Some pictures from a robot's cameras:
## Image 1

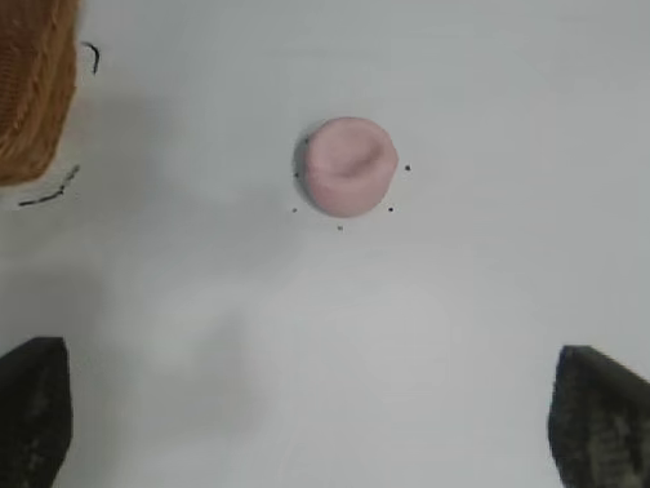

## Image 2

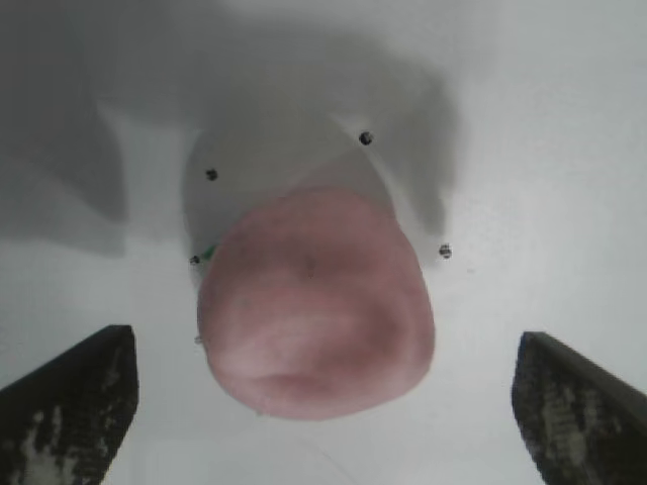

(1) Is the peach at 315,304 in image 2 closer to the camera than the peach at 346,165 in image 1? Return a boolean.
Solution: True
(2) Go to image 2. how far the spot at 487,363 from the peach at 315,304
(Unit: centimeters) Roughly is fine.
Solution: Approximately 8 cm
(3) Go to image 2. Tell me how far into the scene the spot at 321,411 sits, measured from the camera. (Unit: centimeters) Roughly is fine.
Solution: Approximately 15 cm
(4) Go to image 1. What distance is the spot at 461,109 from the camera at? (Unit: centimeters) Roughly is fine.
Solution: Approximately 48 cm
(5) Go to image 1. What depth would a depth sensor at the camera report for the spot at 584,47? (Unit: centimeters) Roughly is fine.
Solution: Approximately 50 cm
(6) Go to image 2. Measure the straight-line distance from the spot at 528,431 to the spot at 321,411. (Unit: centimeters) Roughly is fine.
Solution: Approximately 6 cm
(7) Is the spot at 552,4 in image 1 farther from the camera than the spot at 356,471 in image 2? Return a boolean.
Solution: True
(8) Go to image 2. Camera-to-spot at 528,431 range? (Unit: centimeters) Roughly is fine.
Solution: Approximately 12 cm
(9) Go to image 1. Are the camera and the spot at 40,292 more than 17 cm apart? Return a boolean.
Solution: True
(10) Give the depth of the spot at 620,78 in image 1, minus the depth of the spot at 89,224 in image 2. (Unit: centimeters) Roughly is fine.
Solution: 32 cm
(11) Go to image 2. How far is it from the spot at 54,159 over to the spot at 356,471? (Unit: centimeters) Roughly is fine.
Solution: Approximately 15 cm
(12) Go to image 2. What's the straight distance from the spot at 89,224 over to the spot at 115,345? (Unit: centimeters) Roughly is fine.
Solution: Approximately 8 cm
